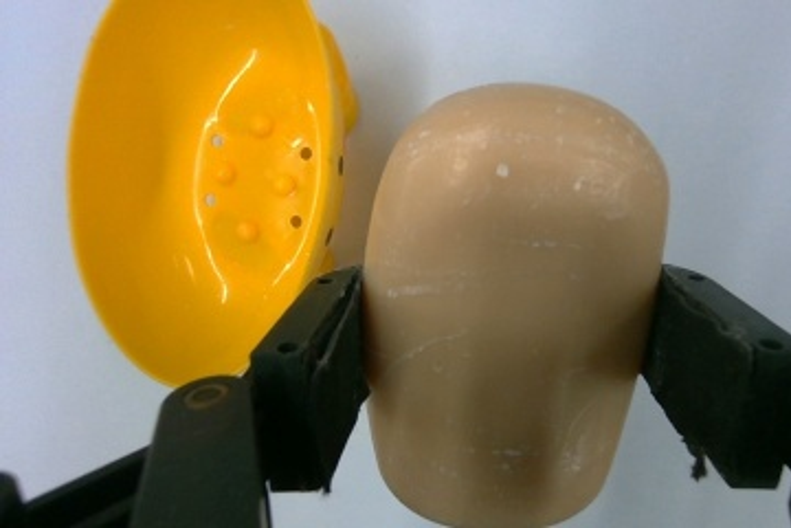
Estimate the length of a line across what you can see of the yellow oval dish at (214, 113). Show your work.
Physical size ≈ 7.6 cm
Edges: (69, 192), (341, 192)
Apparent size = 341 - 69 = 272 px
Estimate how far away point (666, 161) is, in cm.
18.2
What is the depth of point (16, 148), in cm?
19.2
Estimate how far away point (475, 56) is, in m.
0.18
